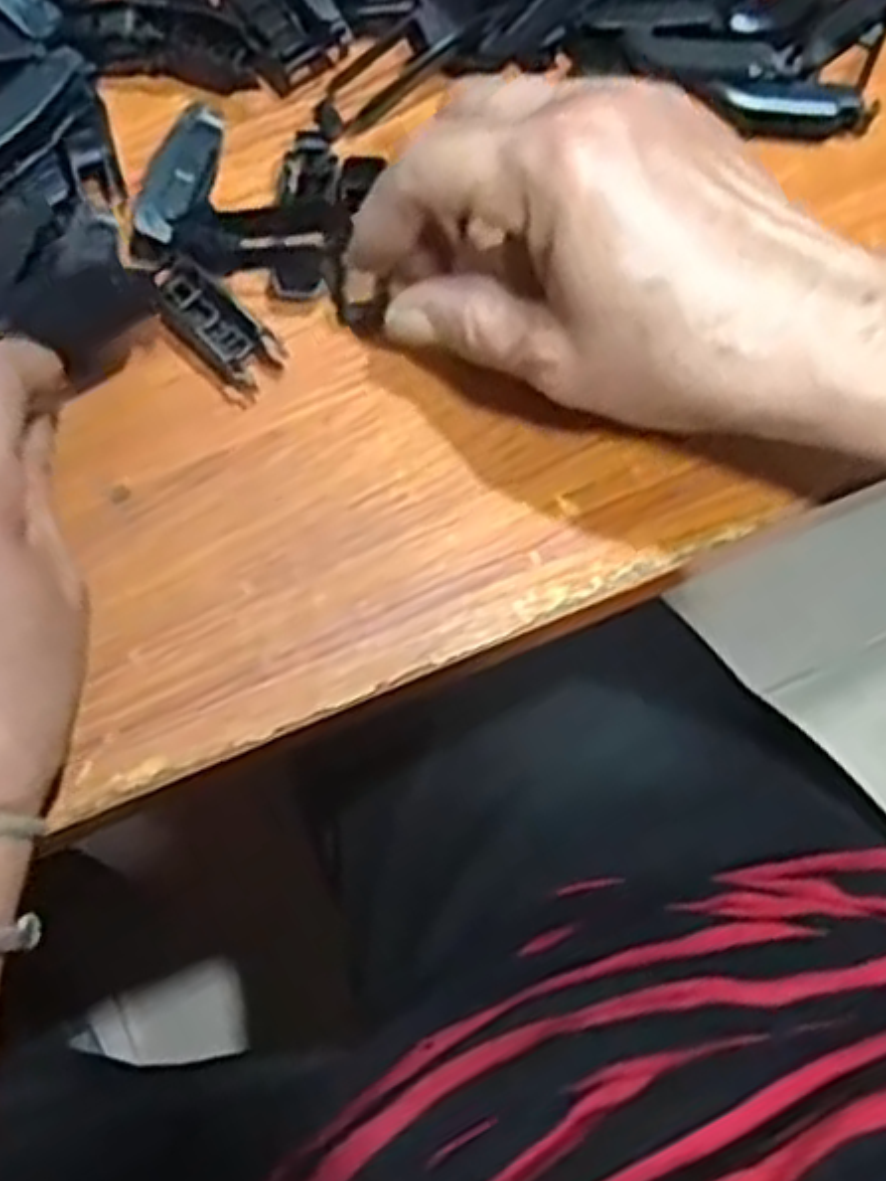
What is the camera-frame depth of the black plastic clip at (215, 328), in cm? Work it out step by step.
Edge pixels: (149, 264), (261, 376)
Real size parallel to the image plane ≈ 4.8 cm
Size in pixels = √((261 - 149)² + (376 - 264)²) = 158 px
Focal length ≈ 1290 px
Distance from the camera = focal length × real size / size in pixels = 1290 × 4.8 / 158 = 39.2 cm
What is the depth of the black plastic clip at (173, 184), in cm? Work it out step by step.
Edge pixels: (208, 108), (157, 244)
Real size parallel to the image plane ≈ 4.5 cm
Size in pixels = √((208 - 157)² + (244 - 108)²) = 145 px
Distance from the camera = focal length × real size / size in pixels = 1290 × 4.5 / 145 = 40.0 cm
